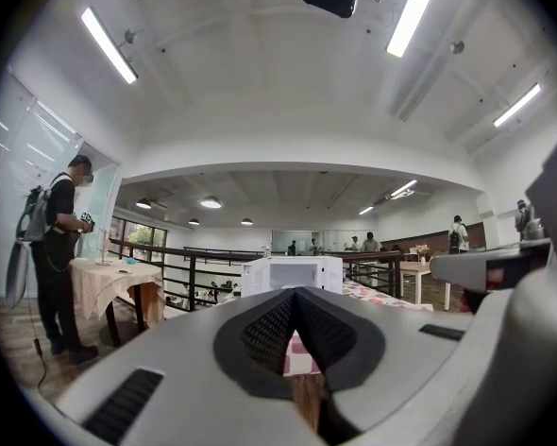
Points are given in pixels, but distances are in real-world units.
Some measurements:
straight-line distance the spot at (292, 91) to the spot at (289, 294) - 7.8 feet.
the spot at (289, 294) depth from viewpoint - 0.3 feet.
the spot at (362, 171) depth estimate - 5.3 feet.
